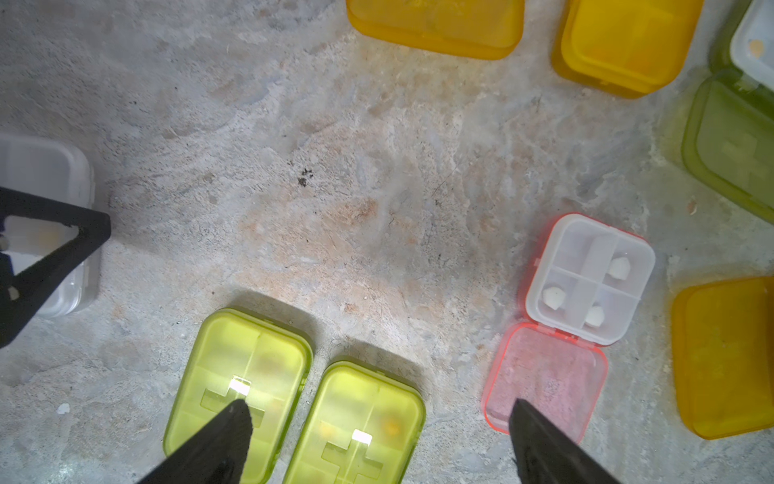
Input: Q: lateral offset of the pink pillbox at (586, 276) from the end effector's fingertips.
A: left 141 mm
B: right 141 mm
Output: B
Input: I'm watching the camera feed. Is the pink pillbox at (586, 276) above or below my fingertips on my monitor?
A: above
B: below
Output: A
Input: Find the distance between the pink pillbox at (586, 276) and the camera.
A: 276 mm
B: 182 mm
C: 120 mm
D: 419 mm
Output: B
